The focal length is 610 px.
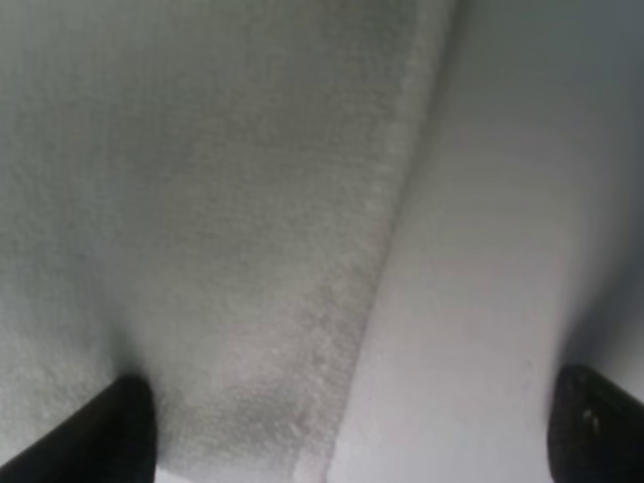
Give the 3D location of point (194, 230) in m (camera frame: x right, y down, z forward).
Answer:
(-0.022, -0.002, 0.102)

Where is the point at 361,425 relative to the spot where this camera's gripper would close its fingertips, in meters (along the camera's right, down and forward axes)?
(0.003, 0.004, -0.007)

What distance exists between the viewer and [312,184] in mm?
98

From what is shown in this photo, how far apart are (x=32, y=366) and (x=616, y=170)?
106mm

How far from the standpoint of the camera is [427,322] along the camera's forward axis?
0.106 m

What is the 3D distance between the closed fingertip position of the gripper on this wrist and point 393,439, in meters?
0.013

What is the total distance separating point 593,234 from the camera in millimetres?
99

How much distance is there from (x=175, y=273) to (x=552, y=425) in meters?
0.074

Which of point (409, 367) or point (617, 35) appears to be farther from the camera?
point (409, 367)

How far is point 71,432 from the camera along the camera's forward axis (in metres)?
0.096

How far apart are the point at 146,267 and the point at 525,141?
65 millimetres

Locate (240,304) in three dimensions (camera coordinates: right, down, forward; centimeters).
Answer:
(-1.5, 1.0, 10.7)

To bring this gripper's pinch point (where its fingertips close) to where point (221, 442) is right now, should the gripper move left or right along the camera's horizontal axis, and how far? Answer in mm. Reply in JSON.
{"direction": "left", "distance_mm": 24}

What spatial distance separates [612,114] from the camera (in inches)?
3.60

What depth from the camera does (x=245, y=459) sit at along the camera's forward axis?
0.121m

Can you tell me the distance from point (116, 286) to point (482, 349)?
65mm

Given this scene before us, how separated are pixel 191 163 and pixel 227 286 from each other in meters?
0.022

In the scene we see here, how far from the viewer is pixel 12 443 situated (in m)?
0.121

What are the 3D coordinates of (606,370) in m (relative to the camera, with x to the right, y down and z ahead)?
(0.050, 0.023, 0.111)

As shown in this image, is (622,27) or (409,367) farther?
(409,367)

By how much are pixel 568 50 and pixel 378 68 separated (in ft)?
0.089

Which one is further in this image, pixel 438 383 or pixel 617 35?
pixel 438 383

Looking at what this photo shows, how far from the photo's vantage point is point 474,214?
0.098 meters

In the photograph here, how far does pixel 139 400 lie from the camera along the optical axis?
11.3 centimetres
